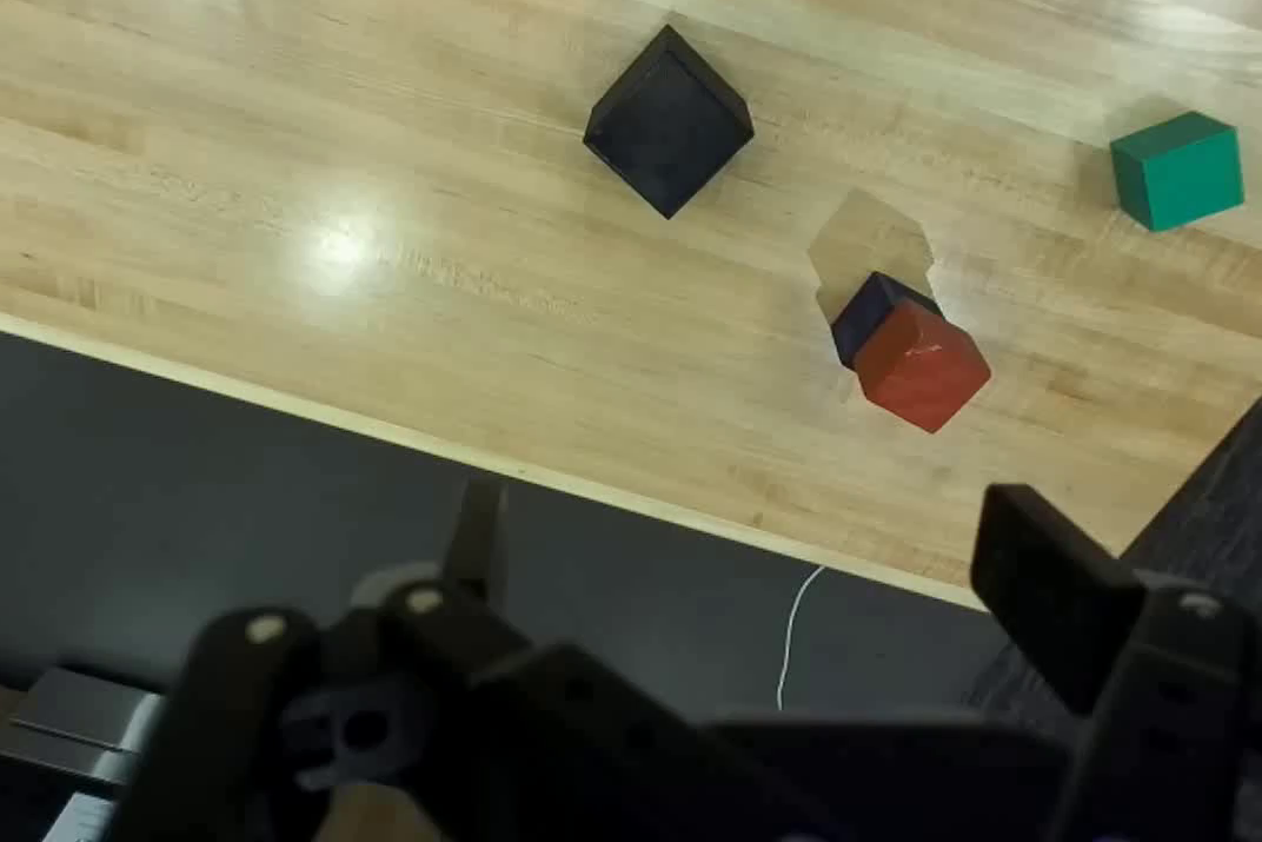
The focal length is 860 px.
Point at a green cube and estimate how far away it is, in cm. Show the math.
Position in the image: (1177, 172)
Opposite edges: (1162, 124), (1196, 218)
Apparent size = √((1196 - 1162)² + (218 - 124)²) = 100 px
True size ≈ 5.7 cm
Distance = focal length × true size / apparent size = 860 × 5.7 / 100 = 49.0 cm
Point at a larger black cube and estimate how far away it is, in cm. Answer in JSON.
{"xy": [670, 119], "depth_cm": 45.8}
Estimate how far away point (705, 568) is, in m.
1.88
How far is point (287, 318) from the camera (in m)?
0.63
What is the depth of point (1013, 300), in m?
0.56
